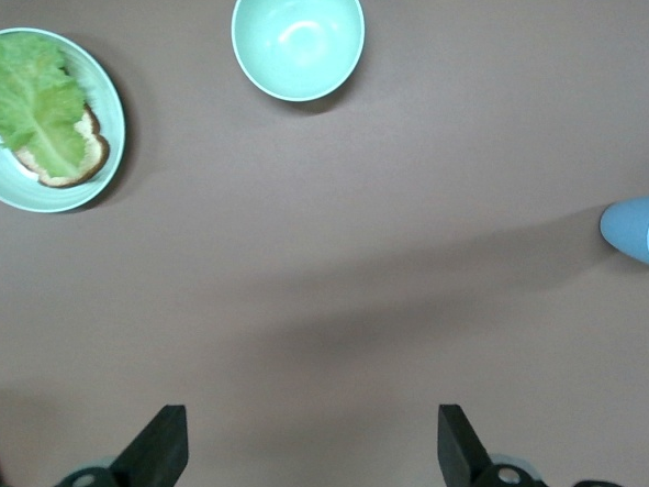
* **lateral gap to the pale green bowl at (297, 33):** left by 3.8 centimetres
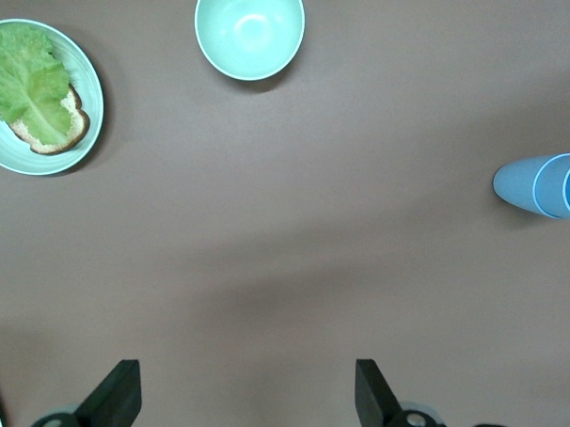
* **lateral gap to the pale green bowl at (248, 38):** left by 2.1 centimetres
